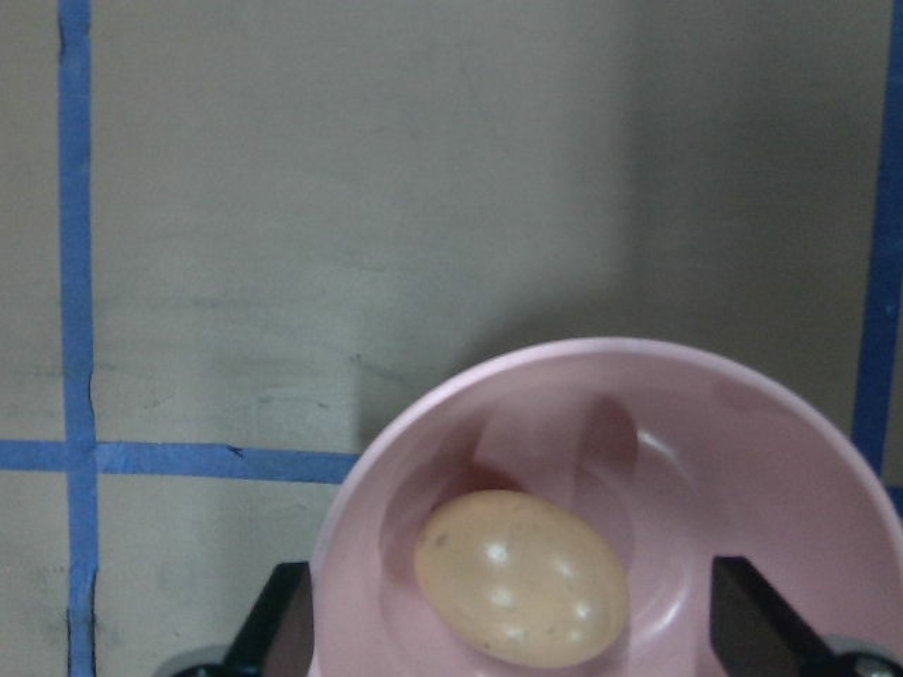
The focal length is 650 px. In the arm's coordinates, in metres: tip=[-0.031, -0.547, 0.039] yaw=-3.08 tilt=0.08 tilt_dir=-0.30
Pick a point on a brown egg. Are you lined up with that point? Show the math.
Brown egg: pixel (515, 571)
Going straight down, the gripper lands at: (505, 562)
Error right in the image ≈ 0.003 m
Error up in the image ≈ -0.002 m
Image right, in the arm's axes = (cos(yaw), sin(yaw)) = (cos(-3.08), sin(-3.08)) = (-0.998, -0.062)
Image up, in the arm's axes = (-sin(yaw), cos(yaw)) = (0.062, -0.998)
Move = error right × image right + error up × image up = 0.003 × (-0.998, -0.062) + (-0.002) × (0.062, -0.998) = (-0.003, 0.002) m
Goal = tip + move = (-0.031, -0.547) + (-0.003, 0.002) = (-0.034, -0.545) m
Distance to move = √((-0.003)² + 0.002²) = 0.004 m
Lined up (within 0.02 m)? 0.004 < 0.02, so yes
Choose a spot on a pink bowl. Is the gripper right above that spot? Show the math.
Pink bowl: pixel (682, 452)
Going straight down, the gripper lands at: (505, 562)
Error right in the image ≈ 0.051 m
Error up in the image ≈ 0.024 m
Image right, in the arm's axes = (cos(yaw), sin(yaw)) = (cos(-3.08), sin(-3.08)) = (-0.998, -0.062)
Image up, in the arm's axes = (-sin(yaw), cos(yaw)) = (0.062, -0.998)
Move = error right × image right + error up × image up = 0.051 × (-0.998, -0.062) + 0.024 × (0.062, -0.998) = (-0.049, -0.027) m
Goal = tip + move = (-0.031, -0.547) + (-0.049, -0.027) = (-0.080, -0.574) m
Distance to move = √((-0.049)² + (-0.027)²) = 0.056 m
Lined up (within 0.02 m)? 0.056 ≥ 0.02, so no
